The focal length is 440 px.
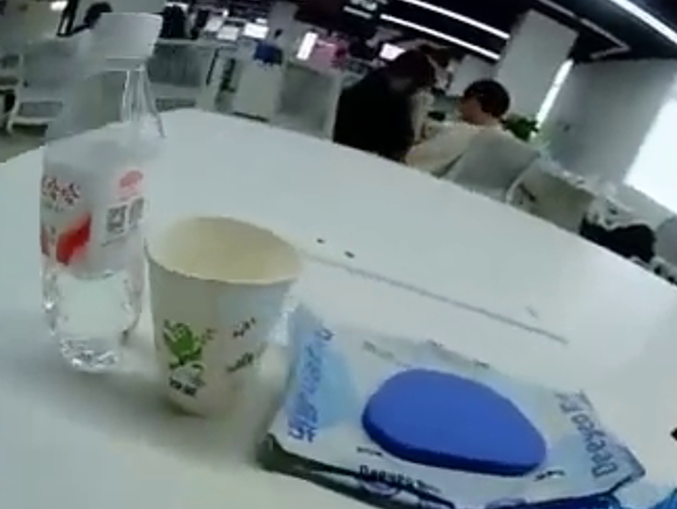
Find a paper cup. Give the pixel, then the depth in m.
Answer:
(215, 305), 0.176 m

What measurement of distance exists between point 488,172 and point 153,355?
1986mm

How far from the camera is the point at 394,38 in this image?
587.2cm

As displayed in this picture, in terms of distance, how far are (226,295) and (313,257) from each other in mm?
231

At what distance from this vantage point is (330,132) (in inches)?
77.51

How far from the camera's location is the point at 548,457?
0.221 meters

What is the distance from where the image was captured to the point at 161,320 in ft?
0.612

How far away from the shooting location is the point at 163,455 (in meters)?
0.178

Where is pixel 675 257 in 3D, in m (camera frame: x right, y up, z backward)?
(2.046, 0.093, -2.161)

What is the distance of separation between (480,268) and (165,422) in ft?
1.342

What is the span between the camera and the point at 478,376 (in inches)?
10.81

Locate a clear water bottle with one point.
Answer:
(90, 222)

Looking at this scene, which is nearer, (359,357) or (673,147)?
(359,357)

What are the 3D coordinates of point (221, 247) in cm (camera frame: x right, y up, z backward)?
(-5.9, 0.6, -21.9)

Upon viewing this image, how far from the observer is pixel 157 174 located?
519 mm

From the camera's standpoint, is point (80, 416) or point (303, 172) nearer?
point (80, 416)

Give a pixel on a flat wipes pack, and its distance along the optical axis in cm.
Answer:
(438, 437), 21.4 cm

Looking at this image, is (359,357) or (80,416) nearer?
(80,416)

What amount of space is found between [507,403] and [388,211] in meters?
0.375

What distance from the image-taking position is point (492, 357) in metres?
0.326
